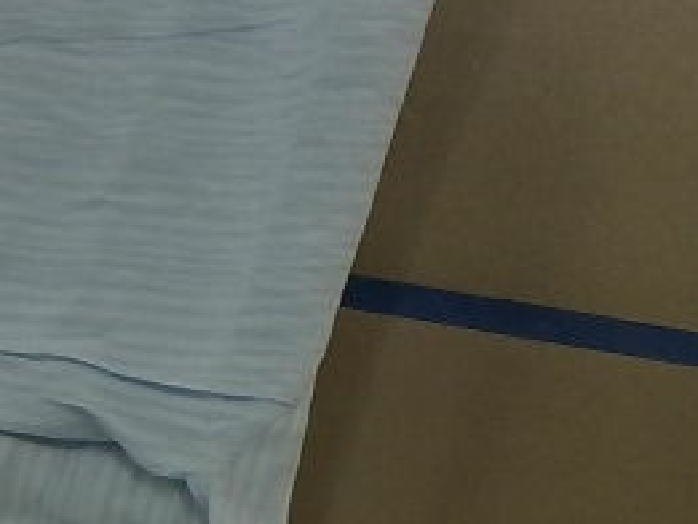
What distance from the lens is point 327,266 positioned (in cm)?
34.6

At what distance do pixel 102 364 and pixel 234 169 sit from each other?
6.5 cm

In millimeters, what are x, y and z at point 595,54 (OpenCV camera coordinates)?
(71, -60, 361)

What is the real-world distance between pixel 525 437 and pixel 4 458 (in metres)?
0.14

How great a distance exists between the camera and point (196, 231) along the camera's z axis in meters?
0.35

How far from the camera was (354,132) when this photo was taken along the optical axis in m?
0.35

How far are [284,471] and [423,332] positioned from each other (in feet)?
0.18

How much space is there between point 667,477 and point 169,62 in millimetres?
183

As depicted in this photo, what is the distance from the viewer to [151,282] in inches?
13.86

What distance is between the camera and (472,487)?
34.2 cm

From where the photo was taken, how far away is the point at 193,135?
0.36 m

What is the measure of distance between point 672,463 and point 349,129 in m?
0.13

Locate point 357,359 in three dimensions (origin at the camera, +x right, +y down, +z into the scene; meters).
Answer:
(0.002, 0.028, 0.350)

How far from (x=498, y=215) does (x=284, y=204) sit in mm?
61

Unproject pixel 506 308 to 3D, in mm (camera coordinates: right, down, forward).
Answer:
(45, 13, 350)

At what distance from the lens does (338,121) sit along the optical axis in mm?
350

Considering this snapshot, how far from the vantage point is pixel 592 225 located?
1.157 feet

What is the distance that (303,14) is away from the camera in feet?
1.19
